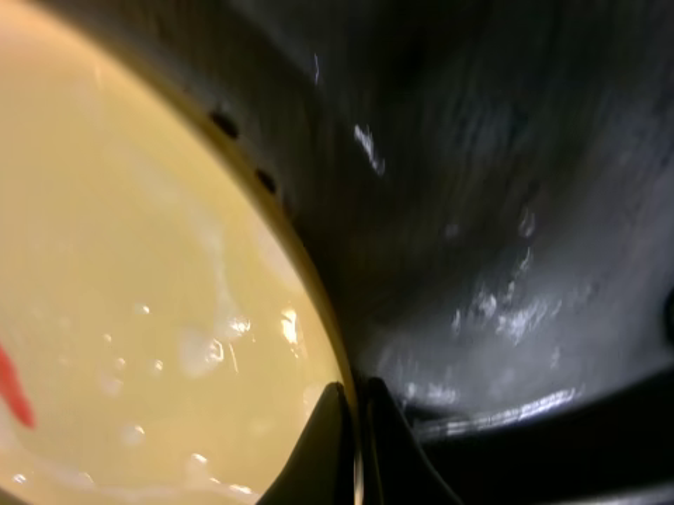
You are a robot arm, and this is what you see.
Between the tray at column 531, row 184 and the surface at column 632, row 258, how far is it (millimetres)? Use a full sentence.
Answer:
Going straight from the surface at column 632, row 258 to the tray at column 531, row 184 covers 24 millimetres.
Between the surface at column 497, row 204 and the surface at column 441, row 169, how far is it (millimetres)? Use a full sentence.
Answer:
Going straight from the surface at column 441, row 169 to the surface at column 497, row 204 covers 13 millimetres.
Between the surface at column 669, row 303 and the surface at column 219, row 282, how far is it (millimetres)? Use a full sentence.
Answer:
Going straight from the surface at column 219, row 282 to the surface at column 669, row 303 covers 95 millimetres.
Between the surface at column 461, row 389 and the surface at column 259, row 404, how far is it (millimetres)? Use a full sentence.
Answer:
Going straight from the surface at column 259, row 404 to the surface at column 461, row 389 covers 51 millimetres.
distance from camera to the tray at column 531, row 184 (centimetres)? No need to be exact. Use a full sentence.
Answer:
The z-distance from the camera to the tray at column 531, row 184 is 8 centimetres.
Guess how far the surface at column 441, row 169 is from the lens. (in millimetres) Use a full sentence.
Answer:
From the lens, the surface at column 441, row 169 is about 85 millimetres away.
